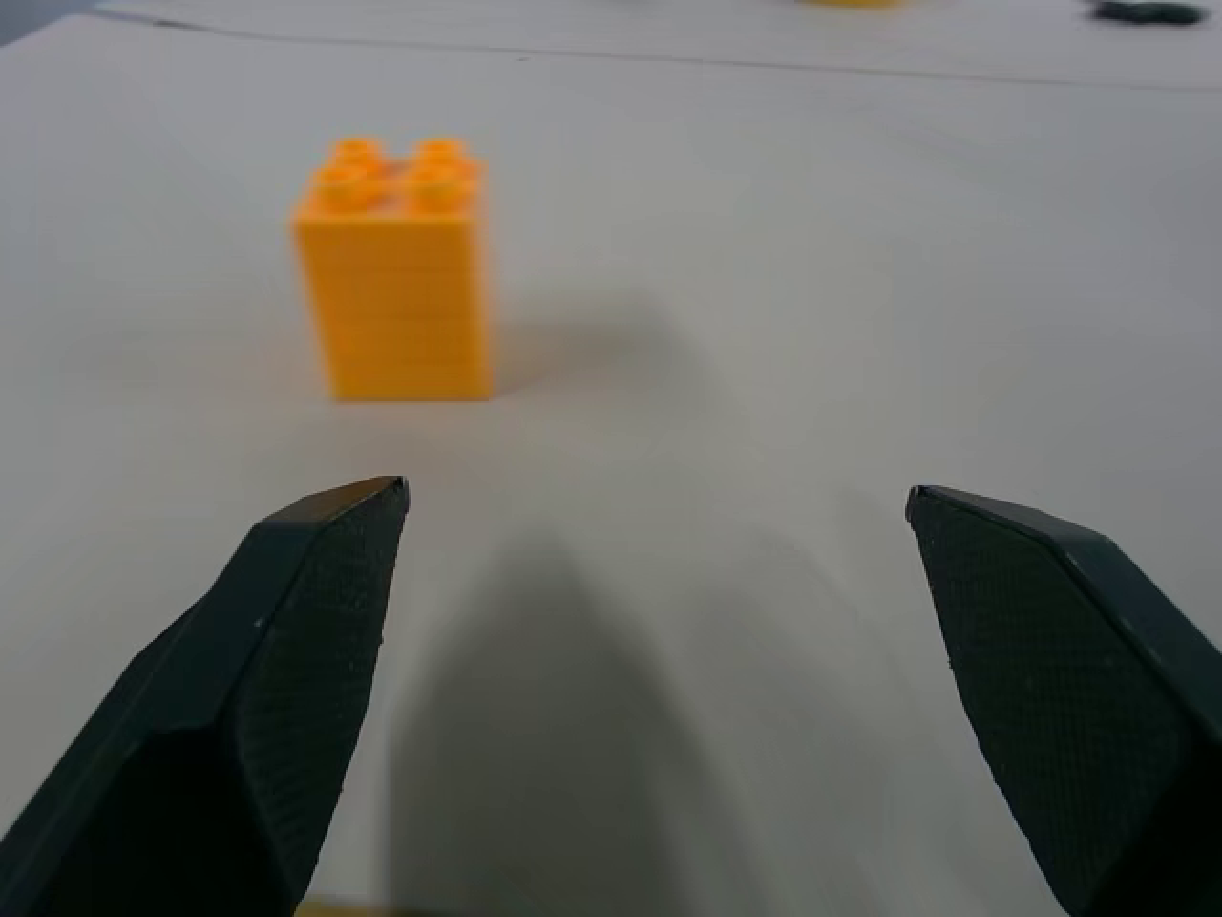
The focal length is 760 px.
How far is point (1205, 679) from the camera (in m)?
0.060
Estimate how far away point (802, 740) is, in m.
0.100
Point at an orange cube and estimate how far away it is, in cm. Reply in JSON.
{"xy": [396, 268], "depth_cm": 13.5}
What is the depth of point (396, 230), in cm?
13.1
